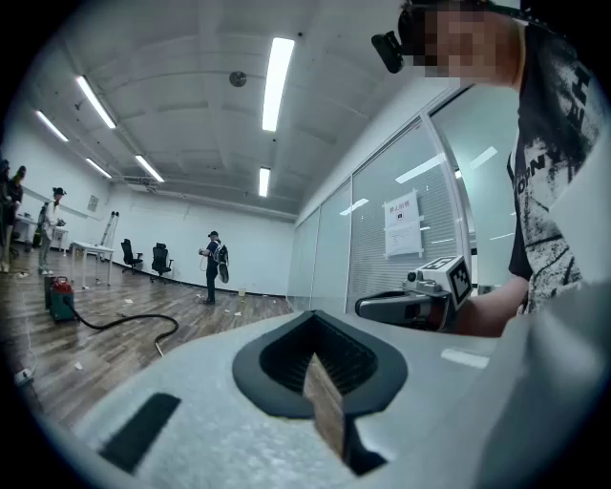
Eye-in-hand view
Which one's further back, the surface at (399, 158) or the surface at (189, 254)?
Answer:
the surface at (189, 254)
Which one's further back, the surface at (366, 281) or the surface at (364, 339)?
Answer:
the surface at (366, 281)
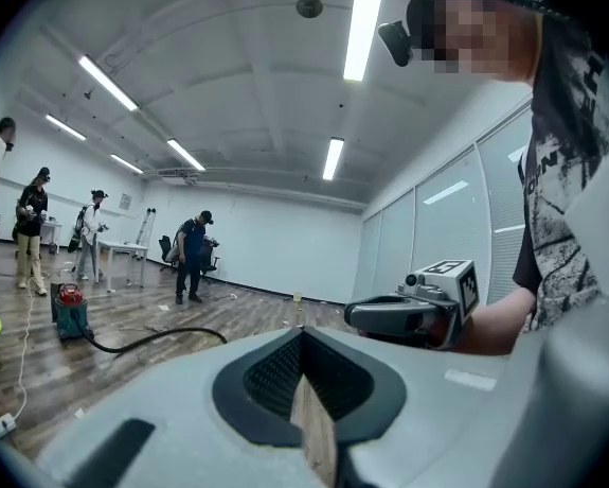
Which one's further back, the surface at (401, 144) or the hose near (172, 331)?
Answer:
the surface at (401, 144)
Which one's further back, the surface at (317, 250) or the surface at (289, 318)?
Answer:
the surface at (317, 250)
